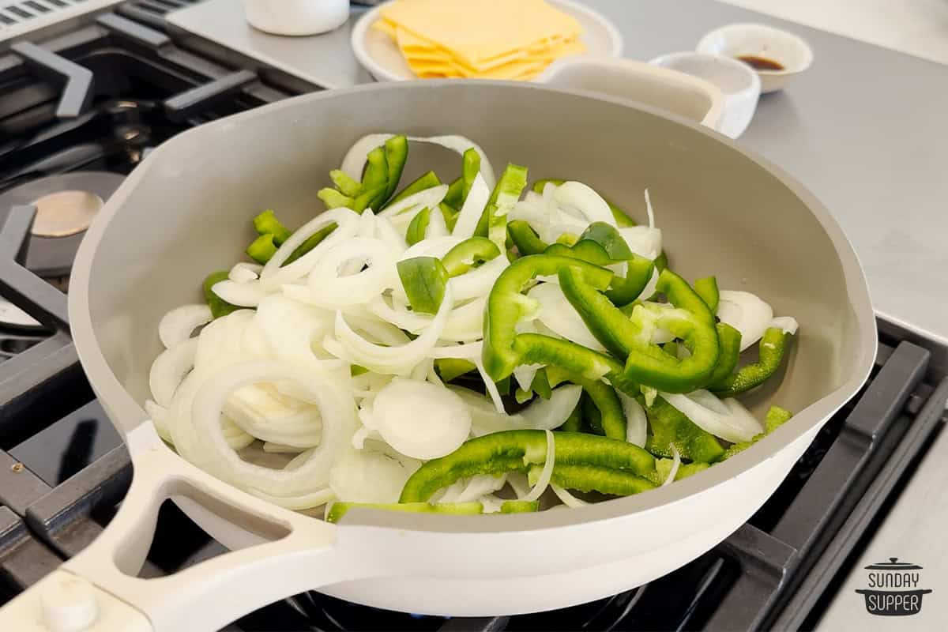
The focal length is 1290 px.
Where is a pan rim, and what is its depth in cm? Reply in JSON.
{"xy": [506, 523], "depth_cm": 36.9}
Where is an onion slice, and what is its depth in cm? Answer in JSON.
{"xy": [715, 415], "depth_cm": 48.0}
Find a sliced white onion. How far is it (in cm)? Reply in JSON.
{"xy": [257, 473], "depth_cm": 44.4}
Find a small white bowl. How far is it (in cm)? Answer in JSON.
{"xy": [761, 48], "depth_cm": 76.4}
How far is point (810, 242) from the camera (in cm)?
50.2
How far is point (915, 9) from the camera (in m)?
0.926
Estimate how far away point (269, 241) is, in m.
0.557
